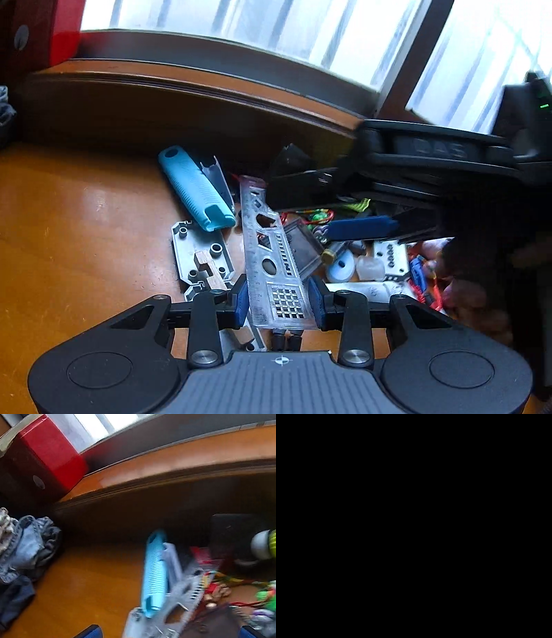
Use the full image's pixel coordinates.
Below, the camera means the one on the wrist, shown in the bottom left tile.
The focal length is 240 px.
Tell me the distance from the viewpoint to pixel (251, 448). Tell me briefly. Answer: Roughly 223mm from the viewpoint.
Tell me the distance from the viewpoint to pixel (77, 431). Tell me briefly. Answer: Roughly 662mm from the viewpoint.
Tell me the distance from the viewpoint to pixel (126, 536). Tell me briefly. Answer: Roughly 432mm from the viewpoint.
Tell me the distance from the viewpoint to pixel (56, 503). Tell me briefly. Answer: Roughly 539mm from the viewpoint.
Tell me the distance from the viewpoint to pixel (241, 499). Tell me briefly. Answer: Roughly 233mm from the viewpoint.
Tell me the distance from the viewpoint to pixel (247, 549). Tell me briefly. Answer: Roughly 217mm from the viewpoint.
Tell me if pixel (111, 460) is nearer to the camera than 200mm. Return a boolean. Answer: false
